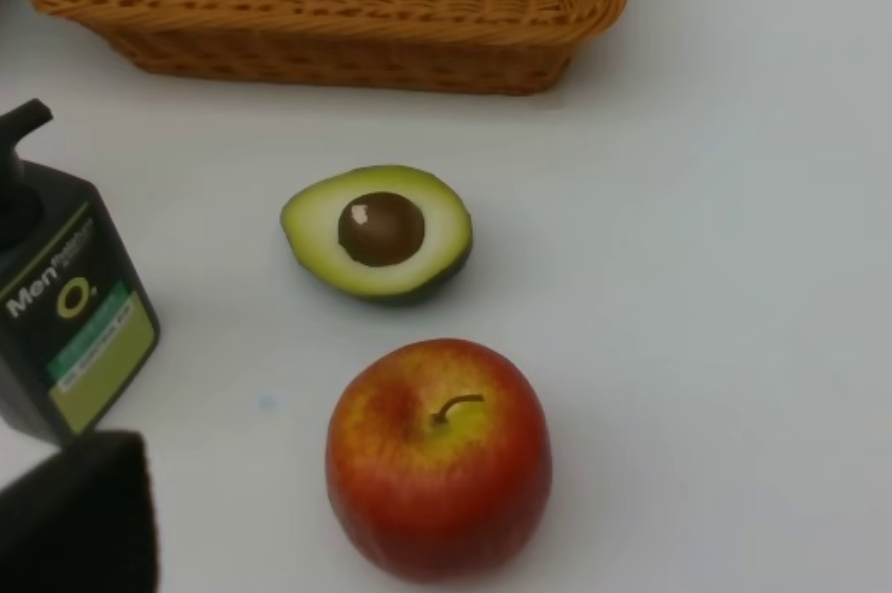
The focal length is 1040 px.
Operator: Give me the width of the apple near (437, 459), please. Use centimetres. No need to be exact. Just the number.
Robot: 7
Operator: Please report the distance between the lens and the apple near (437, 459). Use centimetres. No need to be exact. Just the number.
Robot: 33
